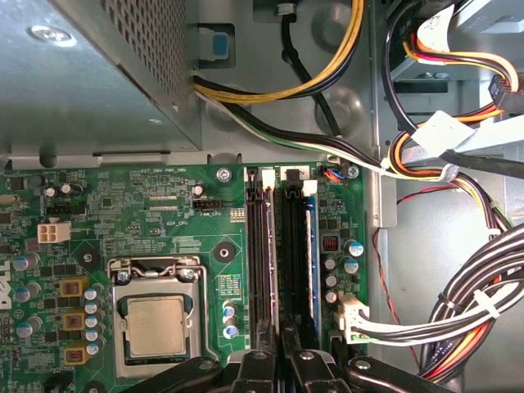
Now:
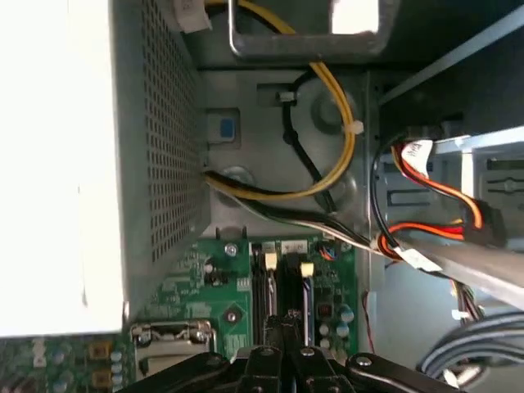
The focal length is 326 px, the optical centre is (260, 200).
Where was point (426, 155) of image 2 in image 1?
[446, 26]
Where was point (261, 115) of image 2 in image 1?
[258, 31]
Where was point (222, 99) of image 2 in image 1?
[215, 14]
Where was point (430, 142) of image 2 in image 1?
[451, 9]
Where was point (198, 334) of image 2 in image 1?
[186, 271]
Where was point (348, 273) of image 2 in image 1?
[356, 204]
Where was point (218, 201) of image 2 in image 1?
[210, 124]
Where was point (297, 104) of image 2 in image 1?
[297, 21]
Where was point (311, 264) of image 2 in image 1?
[315, 182]
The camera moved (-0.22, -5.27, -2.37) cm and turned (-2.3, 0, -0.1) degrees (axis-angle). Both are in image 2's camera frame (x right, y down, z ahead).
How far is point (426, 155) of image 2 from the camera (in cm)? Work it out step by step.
Match in image 1: (446, 26)
Lens distortion: small
With the camera's turn undone = (446, 26) rotated by (2.3, 0, 0.1) degrees = (451, 9)
Parallax in y = 9 - 155 = -146 px
Pixels from centre = 9 - 200 = -191 px
Depth = (focal length · move down - pixels from centre · move ahead) / parallax = (326 · (-5.27) - (-191) · (-2.37)) / (-146) = (-1718.02 - 452.67) / (-146) = -2170.69 / (-146) = 14.9 cm
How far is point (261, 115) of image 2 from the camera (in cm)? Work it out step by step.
Match in image 1: (258, 31)
Lens distortion: small
With the camera's turn undone = (258, 31) rotated by (2.3, 0, 0.1) degrees = (258, 14)
Parallax in y = 14 - 115 = -101 px
Pixels from centre = 14 - 200 = -186 px
Depth = (focal length · move down - pixels from centre · move ahead) / parallax = (326 · (-5.27) - (-186) · (-2.37)) / (-101) = (-1718.02 - 440.82) / (-101) = -2158.84 / (-101) = 21.4 cm
